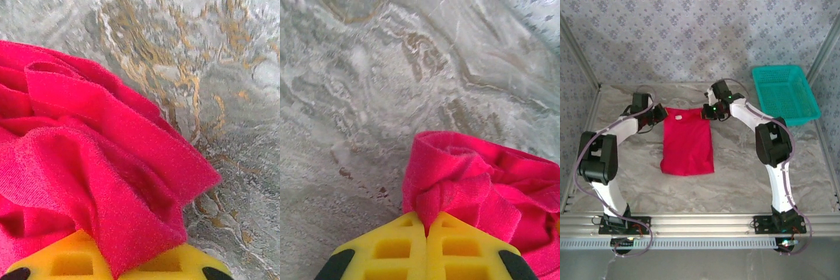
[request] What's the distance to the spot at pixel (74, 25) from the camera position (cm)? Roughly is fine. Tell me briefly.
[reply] Around 18 cm.
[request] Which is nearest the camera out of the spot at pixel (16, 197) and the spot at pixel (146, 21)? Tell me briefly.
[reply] Should be the spot at pixel (16, 197).
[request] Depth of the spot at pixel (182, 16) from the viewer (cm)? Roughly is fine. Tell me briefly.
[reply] Roughly 16 cm from the viewpoint.
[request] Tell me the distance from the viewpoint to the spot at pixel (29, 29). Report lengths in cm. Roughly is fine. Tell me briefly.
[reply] Roughly 20 cm.
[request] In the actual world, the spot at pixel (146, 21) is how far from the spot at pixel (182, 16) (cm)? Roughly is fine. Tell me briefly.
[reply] Straight line: 2 cm.
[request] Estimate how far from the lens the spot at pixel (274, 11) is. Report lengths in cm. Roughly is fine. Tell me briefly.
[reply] Around 14 cm.
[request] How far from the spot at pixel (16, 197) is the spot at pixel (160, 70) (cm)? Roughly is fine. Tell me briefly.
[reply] About 11 cm.
